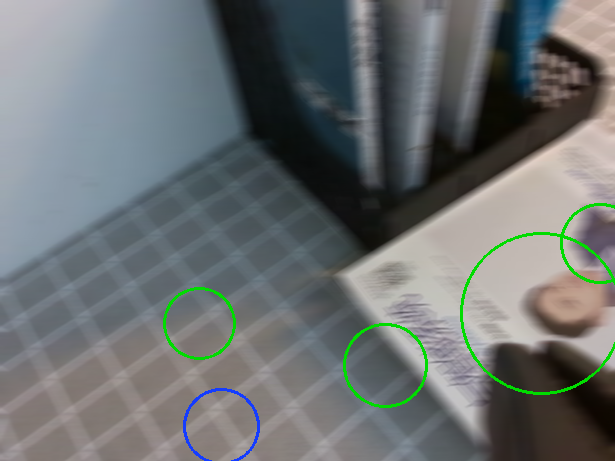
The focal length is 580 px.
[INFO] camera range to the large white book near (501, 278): 47 cm.
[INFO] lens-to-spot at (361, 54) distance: 37 cm.
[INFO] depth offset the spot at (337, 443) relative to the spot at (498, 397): 35 cm.
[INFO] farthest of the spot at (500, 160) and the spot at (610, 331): The spot at (500, 160).
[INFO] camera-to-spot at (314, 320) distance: 52 cm.
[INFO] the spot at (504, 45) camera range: 51 cm.
